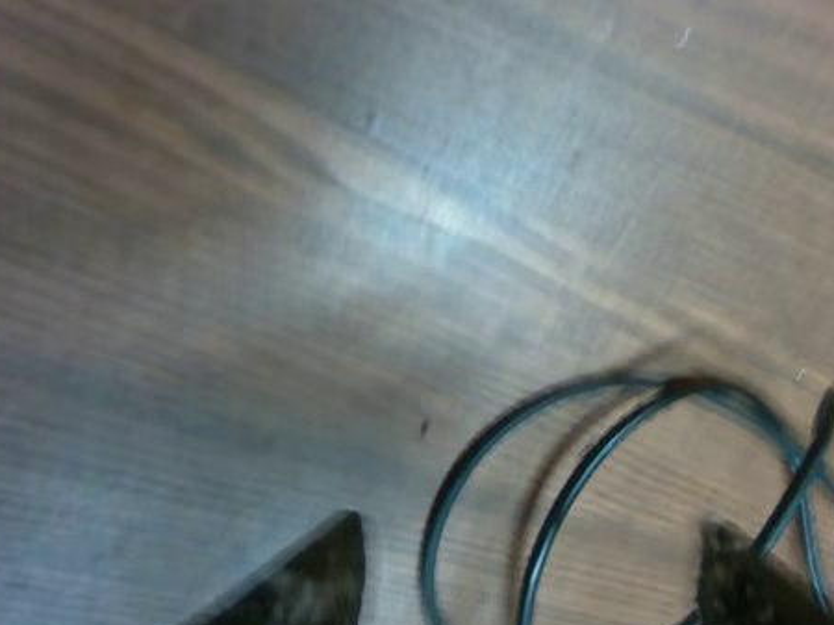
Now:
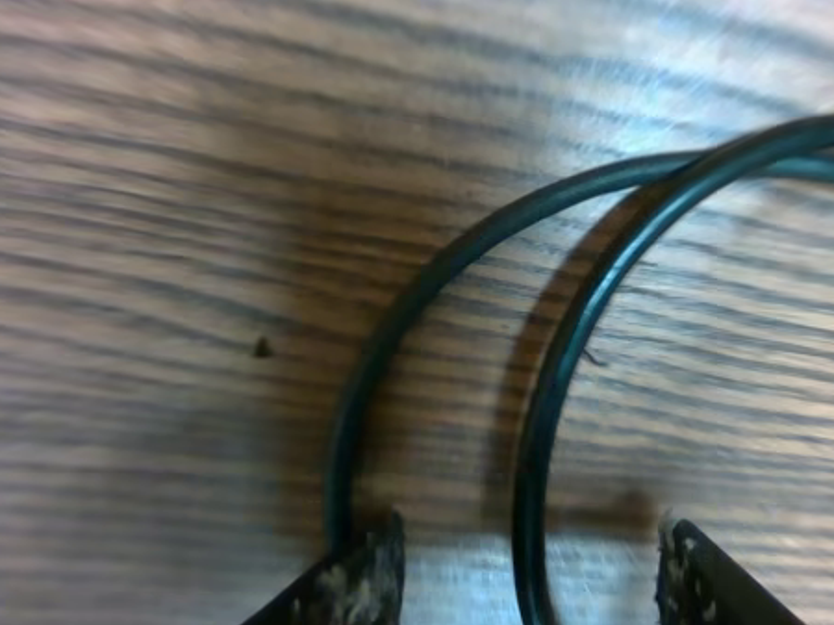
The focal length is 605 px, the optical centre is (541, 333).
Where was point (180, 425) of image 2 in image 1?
[361, 462]
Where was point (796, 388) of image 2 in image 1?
[664, 497]
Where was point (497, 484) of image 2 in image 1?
[513, 523]
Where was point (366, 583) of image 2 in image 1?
on the gripper
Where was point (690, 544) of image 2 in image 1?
on the gripper
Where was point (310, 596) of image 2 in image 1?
on the gripper
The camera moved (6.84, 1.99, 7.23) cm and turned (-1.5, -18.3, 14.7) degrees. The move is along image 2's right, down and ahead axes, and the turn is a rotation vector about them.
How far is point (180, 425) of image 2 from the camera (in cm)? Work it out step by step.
Match in image 1: (361, 462)
Lens distortion: small
With the camera's turn undone = (361, 462) rotated by (1.5, 18.3, -14.7) degrees = (592, 457)
Disparity in x = 592 - 180 = 412 px
Pixels from centre = 592 - 541 = 51 px
Depth = (focal length × move right - pixels from centre × move ahead) / disparity = (605 × 6.84 - 51 × 7.23) / 412 = (4138.2 - 368.73) / 412 = 3769.47 / 412 = 9.1 cm
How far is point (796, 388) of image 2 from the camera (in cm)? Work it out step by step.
Match in image 1: (664, 497)
Lens distortion: small
With the camera's turn undone = (664, 497) rotated by (1.5, 18.3, -14.7) degrees = (927, 434)
Disparity in x = 927 - 796 = 131 px
Pixels from centre = 927 - 541 = 386 px
Depth = (focal length × move right - pixels from centre × move ahead) / disparity = (605 × 6.84 - 386 × 7.23) / 131 = (4138.2 - 2790.78) / 131 = 1347.42 / 131 = 10.3 cm
